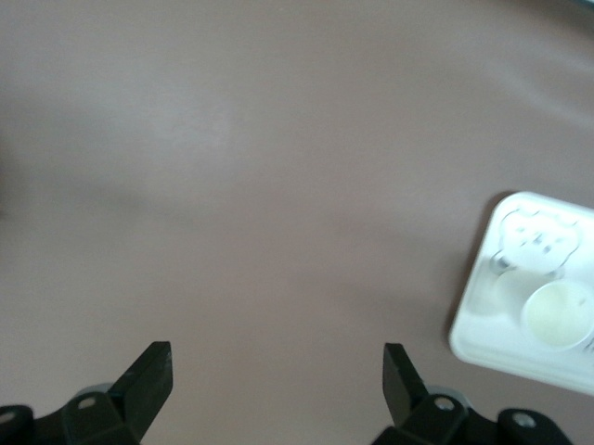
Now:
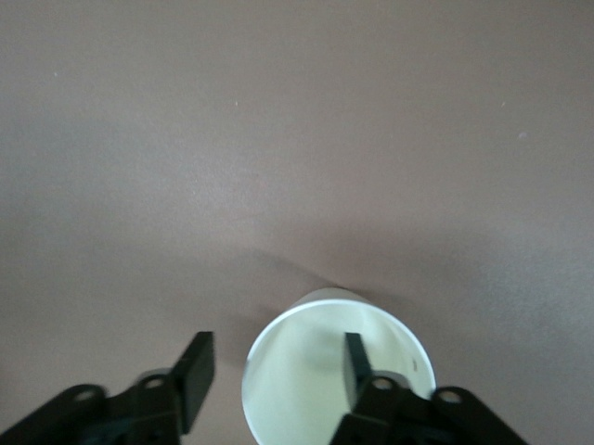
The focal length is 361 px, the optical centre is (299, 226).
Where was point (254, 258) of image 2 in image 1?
[141, 78]
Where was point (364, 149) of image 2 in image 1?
[197, 16]
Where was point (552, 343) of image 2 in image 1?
[297, 121]
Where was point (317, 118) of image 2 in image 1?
out of view
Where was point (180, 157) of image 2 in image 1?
[97, 19]
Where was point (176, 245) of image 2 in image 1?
[98, 71]
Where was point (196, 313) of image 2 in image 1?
[111, 109]
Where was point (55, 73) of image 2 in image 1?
out of view
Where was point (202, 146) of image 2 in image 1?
[109, 14]
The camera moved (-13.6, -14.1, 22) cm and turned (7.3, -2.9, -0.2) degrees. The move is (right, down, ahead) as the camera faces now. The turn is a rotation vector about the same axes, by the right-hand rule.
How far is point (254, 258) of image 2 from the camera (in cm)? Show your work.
Match in image 1: (141, 78)
Lens distortion: small
Corrected for the turn = (141, 78) rotated by (-7.3, 2.9, 0.2) degrees = (169, 131)
Parallax in y = 131 - 258 = -127 px
Pixels from centre = 131 - 226 = -95 px
Depth = (focal length * move down - pixels from centre * move ahead) / parallax = (361 * (-14.1) - (-95) * 22) / (-127) = (-5090.1 - (-2090)) / (-127) = -3000.1 / (-127) = 23.6 cm
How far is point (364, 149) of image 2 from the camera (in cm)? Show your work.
Match in image 1: (197, 16)
Lens distortion: small
Corrected for the turn = (197, 16) rotated by (-7.3, 2.9, 0.2) degrees = (223, 75)
Parallax in x = 223 - 364 = -141 px
Pixels from centre = 223 - 299 = -76 px
Depth = (focal length * move right - pixels from centre * move ahead) / parallax = (361 * (-13.6) - (-76) * 22) / (-141) = (-4909.6 - (-1672)) / (-141) = -3237.6 / (-141) = 23.0 cm
